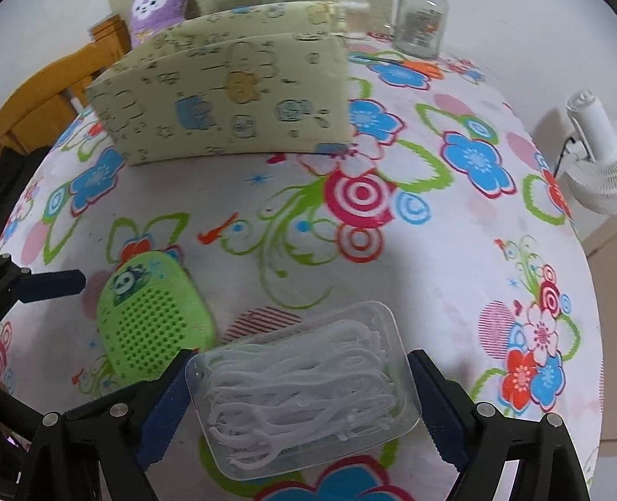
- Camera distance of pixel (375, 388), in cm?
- 9.3 cm.
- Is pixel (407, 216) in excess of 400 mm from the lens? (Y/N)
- N.
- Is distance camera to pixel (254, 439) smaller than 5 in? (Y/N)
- Y.
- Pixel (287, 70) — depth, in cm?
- 13.7 cm.
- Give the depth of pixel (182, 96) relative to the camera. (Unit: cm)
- 15.1 cm.
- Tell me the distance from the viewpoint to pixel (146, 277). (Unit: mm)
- 149 mm.
